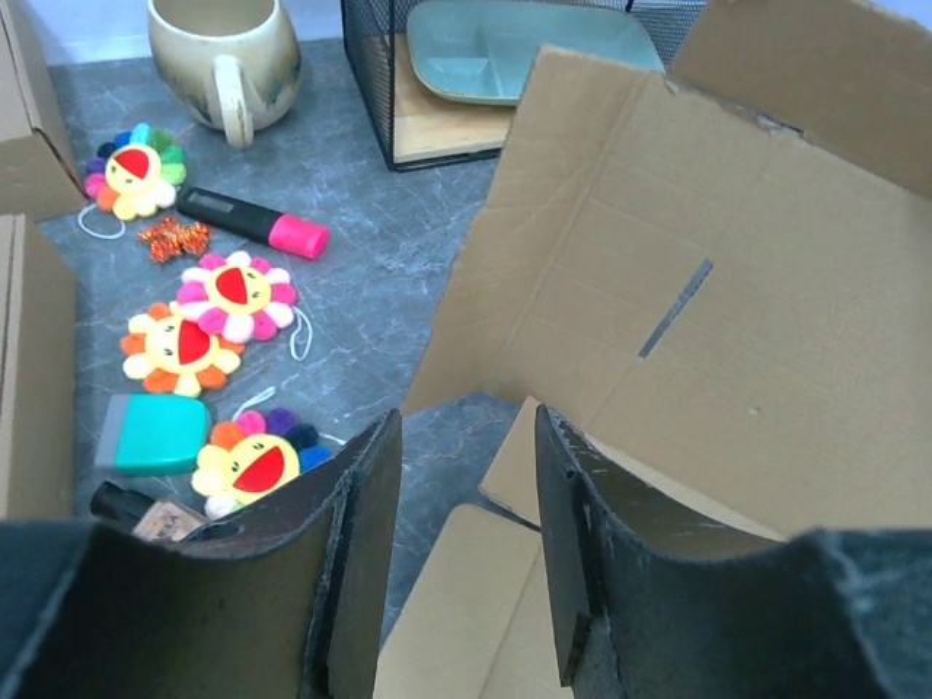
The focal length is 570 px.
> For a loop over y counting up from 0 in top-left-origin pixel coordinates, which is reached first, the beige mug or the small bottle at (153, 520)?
the beige mug
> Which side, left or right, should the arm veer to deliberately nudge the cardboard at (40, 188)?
left
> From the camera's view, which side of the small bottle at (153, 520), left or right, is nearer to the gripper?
right
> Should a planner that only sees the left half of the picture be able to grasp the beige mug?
yes
